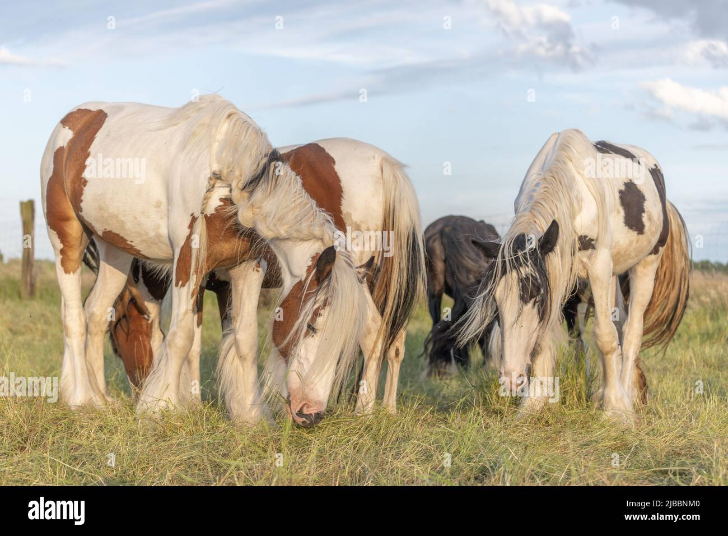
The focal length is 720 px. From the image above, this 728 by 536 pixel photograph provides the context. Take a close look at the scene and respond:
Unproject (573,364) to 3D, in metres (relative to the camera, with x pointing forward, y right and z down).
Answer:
(5.54, 1.62, 0.75)

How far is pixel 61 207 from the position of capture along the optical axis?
597 cm

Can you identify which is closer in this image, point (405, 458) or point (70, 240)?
point (405, 458)

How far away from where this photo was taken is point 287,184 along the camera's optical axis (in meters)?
4.76

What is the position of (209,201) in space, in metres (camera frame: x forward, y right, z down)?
(4.90, -1.06, -0.46)

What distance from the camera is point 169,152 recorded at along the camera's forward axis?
518cm

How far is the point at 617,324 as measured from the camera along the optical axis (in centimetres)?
657

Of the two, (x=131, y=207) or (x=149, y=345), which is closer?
(x=131, y=207)

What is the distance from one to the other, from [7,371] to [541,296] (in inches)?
175

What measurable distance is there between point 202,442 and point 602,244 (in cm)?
324

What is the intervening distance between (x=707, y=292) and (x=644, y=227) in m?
6.69

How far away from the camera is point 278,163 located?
482cm

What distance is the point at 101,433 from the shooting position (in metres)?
4.71

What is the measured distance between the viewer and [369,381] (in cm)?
556

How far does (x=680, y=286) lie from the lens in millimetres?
6777

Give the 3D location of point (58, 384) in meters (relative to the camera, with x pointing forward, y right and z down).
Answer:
(6.09, -2.59, 0.99)

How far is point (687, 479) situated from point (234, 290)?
332 centimetres

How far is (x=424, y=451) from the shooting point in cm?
429

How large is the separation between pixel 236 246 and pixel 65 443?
169cm

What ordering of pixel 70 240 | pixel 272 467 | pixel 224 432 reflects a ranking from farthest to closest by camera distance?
pixel 70 240 → pixel 224 432 → pixel 272 467

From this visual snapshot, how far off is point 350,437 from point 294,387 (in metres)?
0.49

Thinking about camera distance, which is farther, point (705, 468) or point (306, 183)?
point (306, 183)

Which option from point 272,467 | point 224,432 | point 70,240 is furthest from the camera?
point 70,240
